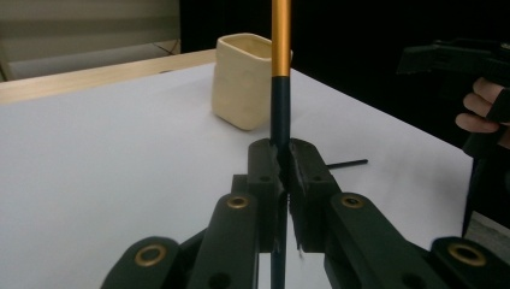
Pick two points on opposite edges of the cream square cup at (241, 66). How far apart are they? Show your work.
Real size ≈ 13.6 cm
Edges: (240, 128), (243, 33)
Apparent size = √((243 - 240)² + (128 - 33)²) = 95 px
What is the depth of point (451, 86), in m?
0.266
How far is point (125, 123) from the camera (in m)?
0.336
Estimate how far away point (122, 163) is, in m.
0.283
